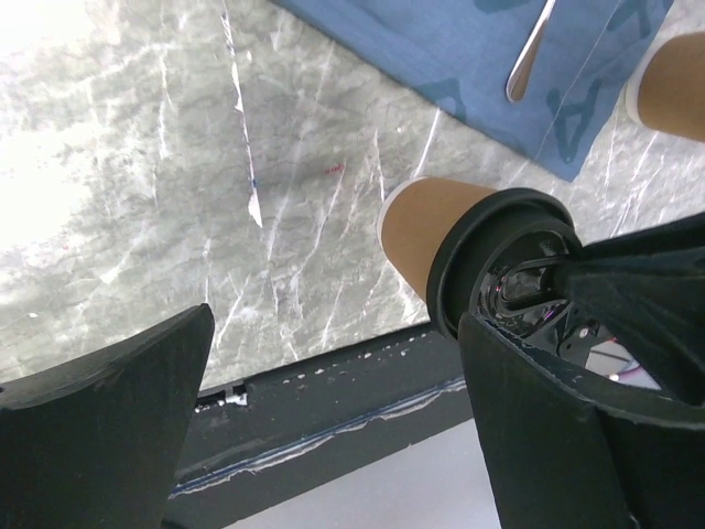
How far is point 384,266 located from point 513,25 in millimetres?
170

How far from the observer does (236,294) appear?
0.264 meters

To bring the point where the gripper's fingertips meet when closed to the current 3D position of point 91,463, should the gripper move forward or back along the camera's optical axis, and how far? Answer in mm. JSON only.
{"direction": "back", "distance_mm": 68}

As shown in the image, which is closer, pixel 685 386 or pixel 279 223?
pixel 685 386

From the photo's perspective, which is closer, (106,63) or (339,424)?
(106,63)

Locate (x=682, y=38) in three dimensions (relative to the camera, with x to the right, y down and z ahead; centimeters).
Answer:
(23.3, -16.1, 30.0)

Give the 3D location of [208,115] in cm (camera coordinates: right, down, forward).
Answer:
(-7.2, -7.7, 21.8)

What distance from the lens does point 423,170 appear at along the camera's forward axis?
0.281 metres

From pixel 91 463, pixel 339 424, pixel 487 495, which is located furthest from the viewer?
pixel 487 495

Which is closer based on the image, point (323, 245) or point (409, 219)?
point (409, 219)

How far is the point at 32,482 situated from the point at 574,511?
8.9 cm

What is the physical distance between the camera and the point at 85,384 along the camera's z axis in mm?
81

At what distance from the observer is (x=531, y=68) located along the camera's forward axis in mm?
279

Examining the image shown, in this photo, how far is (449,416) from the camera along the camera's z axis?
39.0 centimetres

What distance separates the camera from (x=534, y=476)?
87 mm

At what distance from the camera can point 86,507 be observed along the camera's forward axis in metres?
0.081

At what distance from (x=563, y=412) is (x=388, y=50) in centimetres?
21.7

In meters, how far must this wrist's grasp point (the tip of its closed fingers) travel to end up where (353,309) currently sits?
0.155

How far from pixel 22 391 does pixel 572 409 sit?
9.5 cm

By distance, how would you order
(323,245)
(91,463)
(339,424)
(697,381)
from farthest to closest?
(339,424) > (323,245) > (697,381) > (91,463)

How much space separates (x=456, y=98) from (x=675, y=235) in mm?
144

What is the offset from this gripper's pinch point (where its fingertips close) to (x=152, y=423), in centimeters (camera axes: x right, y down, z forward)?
(-4.3, 2.1, -4.4)

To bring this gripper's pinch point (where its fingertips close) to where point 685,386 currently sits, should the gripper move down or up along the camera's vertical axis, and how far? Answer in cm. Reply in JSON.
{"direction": "down", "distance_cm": 2.8}

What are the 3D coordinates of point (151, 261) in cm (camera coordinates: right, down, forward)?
(-10.9, -0.3, 23.5)

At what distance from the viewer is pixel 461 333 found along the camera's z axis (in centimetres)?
14.7

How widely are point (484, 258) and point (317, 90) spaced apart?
0.417 ft

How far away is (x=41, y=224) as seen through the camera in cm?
20.7
